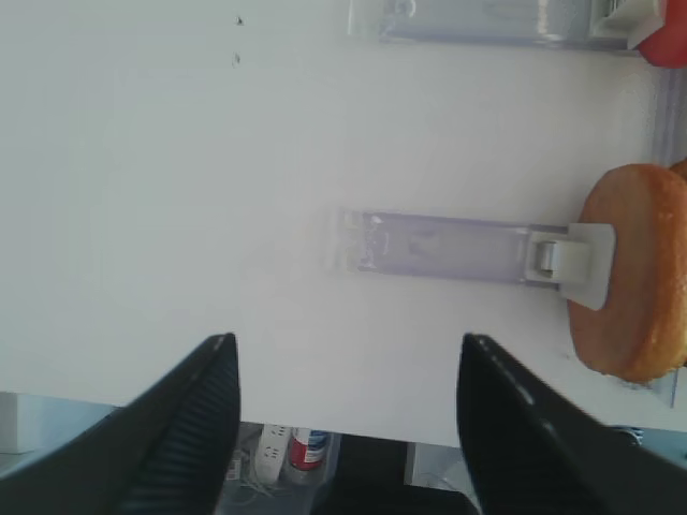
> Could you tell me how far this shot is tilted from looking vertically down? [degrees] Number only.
7
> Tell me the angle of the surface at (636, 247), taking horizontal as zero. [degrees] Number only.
87
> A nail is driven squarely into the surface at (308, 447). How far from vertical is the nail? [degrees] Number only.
16
